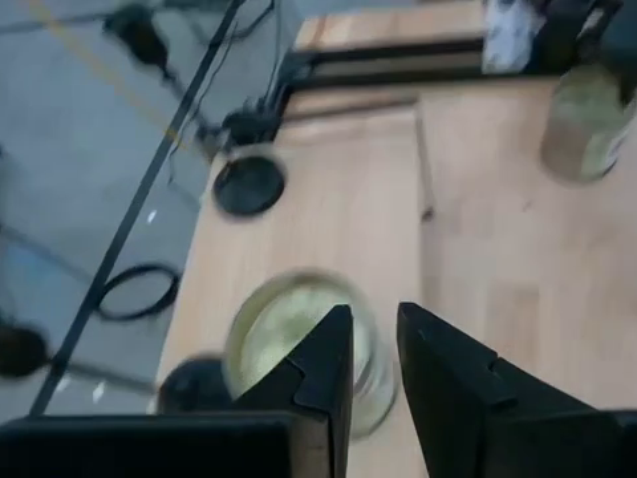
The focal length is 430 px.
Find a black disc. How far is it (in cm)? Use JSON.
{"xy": [248, 187], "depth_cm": 37.0}
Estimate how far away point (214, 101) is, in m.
2.119
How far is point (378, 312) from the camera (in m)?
0.295
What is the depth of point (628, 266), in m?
0.405
